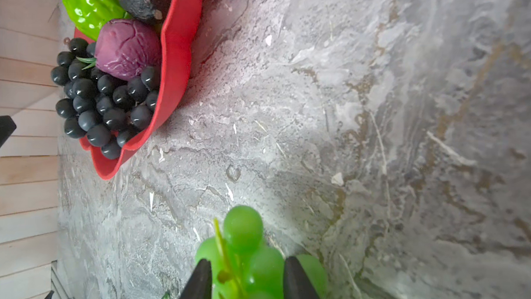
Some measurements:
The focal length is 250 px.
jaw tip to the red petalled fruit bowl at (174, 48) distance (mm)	122
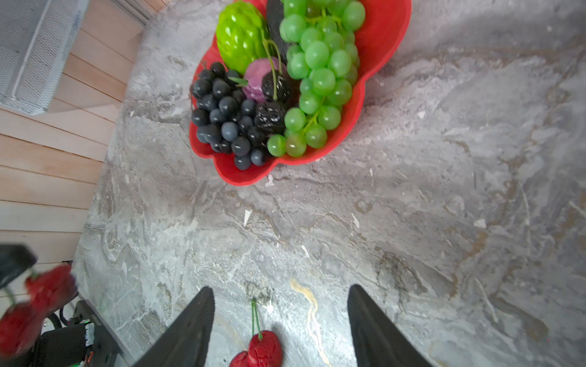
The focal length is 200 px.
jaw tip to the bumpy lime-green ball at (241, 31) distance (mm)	238
